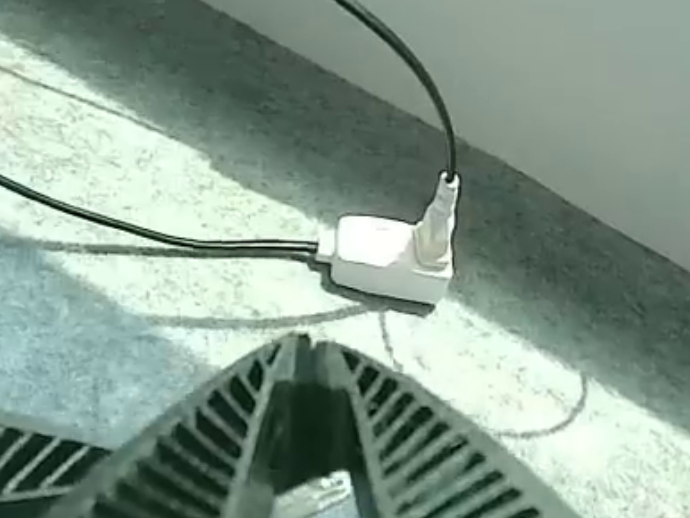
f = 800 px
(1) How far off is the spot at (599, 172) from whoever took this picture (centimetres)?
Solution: 41.5
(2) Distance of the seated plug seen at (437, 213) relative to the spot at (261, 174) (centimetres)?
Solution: 9.3
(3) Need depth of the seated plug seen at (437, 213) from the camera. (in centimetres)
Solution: 31.8
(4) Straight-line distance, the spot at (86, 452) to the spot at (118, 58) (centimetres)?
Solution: 31.9
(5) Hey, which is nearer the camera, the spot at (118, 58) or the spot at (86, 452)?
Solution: spot at (86, 452)
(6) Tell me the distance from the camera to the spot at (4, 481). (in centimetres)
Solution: 11.1
